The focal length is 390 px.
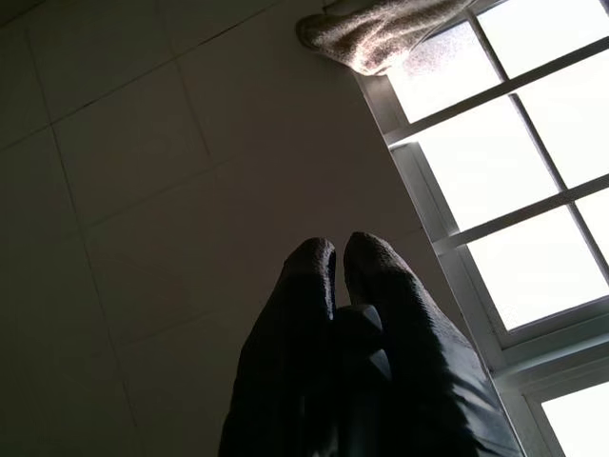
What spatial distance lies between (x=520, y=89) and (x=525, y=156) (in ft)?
0.33

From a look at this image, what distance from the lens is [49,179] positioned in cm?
63.4

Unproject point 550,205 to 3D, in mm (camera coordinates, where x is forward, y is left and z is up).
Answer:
(518, -331, 23)

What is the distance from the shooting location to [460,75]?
0.57 metres

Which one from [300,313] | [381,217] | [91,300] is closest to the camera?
[300,313]

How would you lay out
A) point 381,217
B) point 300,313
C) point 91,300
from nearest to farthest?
point 300,313 < point 381,217 < point 91,300

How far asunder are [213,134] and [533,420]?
58.3 cm

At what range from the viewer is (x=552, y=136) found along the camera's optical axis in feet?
1.75

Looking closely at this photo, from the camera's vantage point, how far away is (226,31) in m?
0.57

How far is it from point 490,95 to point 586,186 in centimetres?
17.5

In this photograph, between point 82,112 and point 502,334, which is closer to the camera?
point 502,334

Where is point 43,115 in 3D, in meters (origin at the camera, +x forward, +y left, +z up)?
(0.650, 0.443, 0.180)

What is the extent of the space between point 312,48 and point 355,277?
1.530 ft

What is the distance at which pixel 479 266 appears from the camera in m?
0.54

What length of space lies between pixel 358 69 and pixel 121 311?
0.48 meters

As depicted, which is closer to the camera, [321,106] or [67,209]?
[321,106]

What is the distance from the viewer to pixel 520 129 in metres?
0.54

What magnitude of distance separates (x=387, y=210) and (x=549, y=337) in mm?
282

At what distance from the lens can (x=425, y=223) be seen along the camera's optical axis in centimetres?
54.7

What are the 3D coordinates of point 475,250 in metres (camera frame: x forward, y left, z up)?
(0.541, -0.240, -0.040)

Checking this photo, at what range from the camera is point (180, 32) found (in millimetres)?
592

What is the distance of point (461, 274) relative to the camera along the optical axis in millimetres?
535
